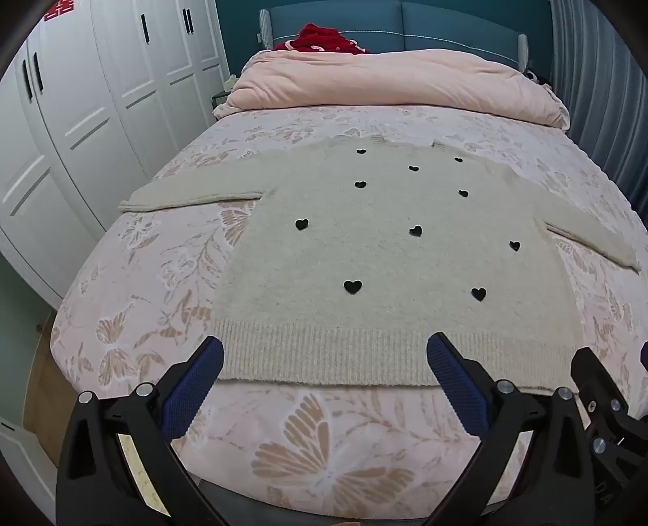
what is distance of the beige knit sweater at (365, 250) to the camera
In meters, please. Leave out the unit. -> 0.317
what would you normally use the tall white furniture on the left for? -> storing clothes
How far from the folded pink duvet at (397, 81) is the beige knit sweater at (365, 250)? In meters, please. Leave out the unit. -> 0.809
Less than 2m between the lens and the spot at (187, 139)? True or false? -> true
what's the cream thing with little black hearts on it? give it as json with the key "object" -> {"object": "sweater"}
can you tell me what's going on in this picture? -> a robot gripper with blue pads is in front of a bedroom scene where some knitwear is laid out flat on a patterned sheet.
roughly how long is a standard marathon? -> about 42 km
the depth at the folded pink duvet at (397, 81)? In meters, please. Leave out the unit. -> 0.722
